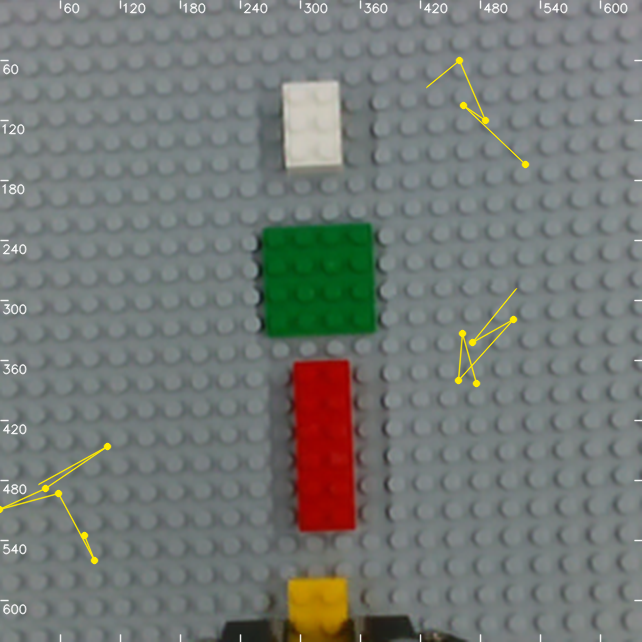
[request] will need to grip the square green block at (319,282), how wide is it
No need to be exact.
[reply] ~32 millimeters
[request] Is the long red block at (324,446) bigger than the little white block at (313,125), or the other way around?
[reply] the long red block
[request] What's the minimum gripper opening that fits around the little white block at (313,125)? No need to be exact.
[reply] ~16 millimeters
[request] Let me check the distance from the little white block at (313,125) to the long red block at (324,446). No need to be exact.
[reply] ~91 millimeters
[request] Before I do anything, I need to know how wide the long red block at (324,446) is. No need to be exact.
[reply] ~16 millimeters
